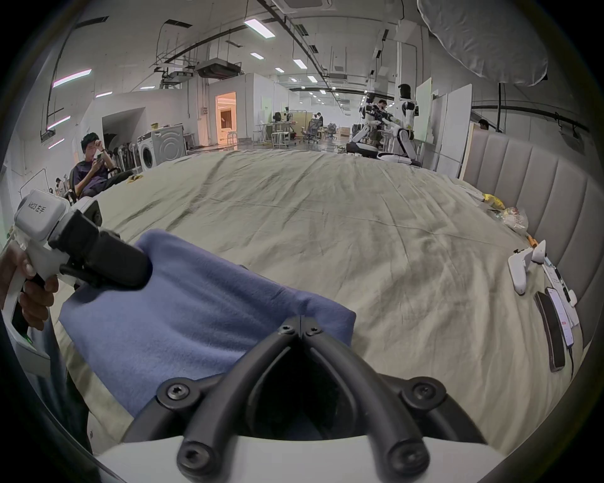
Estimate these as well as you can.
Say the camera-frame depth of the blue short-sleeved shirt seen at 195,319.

About 10.8 cm from the camera.

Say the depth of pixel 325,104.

About 541.0 cm from the camera.

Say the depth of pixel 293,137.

About 548.4 cm from the camera.

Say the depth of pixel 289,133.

About 522.1 cm from the camera.

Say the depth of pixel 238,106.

About 513.6 cm from the camera.

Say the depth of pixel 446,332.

About 11.7 cm from the camera.

